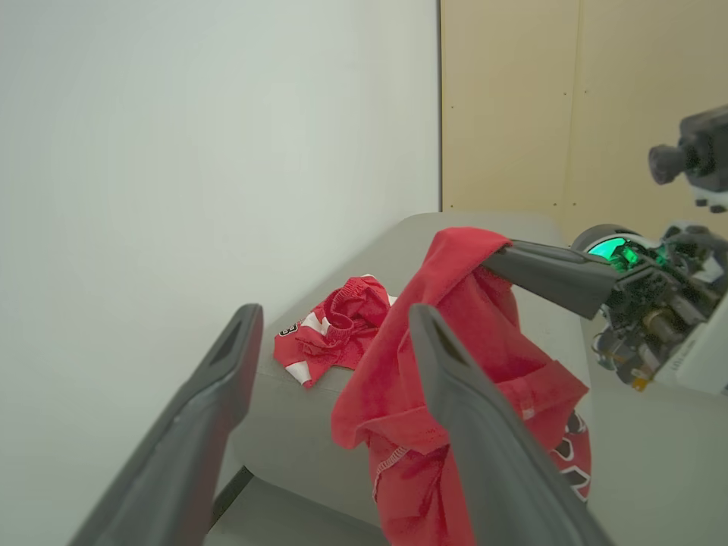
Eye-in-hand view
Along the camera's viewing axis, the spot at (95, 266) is 45.3 cm out.
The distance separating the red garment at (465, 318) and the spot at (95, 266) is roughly 47.6 cm.
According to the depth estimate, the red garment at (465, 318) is 18.8 cm from the camera.
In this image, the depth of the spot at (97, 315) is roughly 46.2 cm.
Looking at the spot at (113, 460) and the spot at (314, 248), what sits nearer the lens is the spot at (113, 460).
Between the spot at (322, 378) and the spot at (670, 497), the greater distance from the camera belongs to the spot at (670, 497).
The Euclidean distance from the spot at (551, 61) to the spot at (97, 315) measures 182.3 cm.
